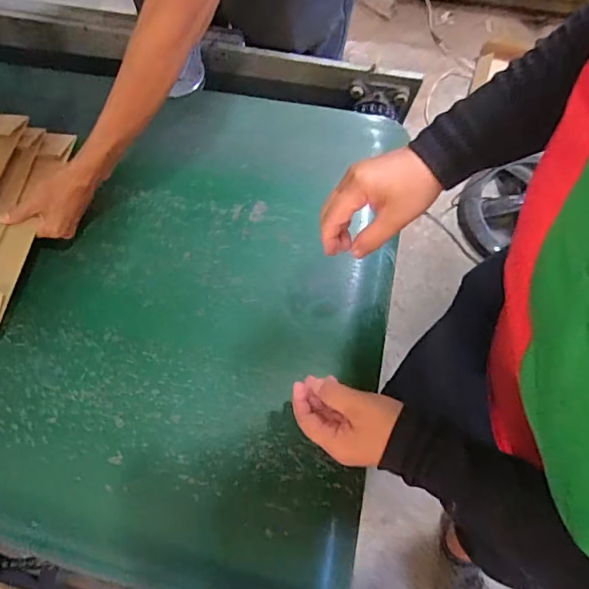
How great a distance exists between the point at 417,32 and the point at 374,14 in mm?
178

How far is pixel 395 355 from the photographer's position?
4.353 ft

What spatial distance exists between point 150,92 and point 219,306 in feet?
0.887

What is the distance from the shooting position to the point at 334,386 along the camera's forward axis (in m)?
0.428

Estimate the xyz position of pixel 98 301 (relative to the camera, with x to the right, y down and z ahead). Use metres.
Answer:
(-0.273, 0.009, 0.613)

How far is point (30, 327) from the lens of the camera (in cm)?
58.4

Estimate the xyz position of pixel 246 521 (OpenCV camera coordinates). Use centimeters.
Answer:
(-5.8, 25.9, 52.2)

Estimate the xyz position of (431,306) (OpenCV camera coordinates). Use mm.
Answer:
(367, 38, 1430)

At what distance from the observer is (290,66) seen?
810 millimetres

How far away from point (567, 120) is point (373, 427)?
0.249 meters

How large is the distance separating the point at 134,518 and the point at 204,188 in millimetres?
456

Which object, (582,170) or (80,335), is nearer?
(582,170)

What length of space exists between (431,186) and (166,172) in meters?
0.405

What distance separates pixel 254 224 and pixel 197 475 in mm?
346

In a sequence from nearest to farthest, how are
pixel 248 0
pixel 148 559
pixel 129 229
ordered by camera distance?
pixel 148 559, pixel 129 229, pixel 248 0

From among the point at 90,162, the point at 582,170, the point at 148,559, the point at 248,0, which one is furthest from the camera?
the point at 248,0

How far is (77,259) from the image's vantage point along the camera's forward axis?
635 millimetres

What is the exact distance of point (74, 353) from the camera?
578mm

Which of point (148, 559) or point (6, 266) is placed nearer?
point (148, 559)

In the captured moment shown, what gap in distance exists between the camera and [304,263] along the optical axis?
2.154 ft

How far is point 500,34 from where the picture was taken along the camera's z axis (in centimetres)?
185.7

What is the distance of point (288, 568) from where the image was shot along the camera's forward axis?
510mm

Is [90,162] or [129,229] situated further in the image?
[129,229]
